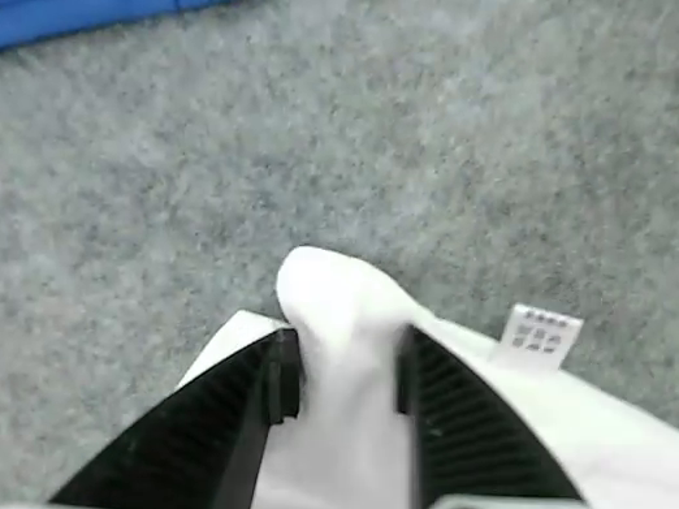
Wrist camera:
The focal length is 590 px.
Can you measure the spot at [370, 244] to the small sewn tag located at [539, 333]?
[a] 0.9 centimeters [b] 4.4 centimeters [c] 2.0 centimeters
[b] 4.4 centimeters

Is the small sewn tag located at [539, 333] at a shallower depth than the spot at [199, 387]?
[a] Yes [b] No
[b] No

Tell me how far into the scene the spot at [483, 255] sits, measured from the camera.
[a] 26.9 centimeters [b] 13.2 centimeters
[b] 13.2 centimeters

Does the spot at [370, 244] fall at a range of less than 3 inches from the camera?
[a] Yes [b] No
[b] No

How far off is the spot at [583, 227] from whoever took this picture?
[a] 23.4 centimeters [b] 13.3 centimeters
[b] 13.3 centimeters

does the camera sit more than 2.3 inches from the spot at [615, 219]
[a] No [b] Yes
[b] Yes

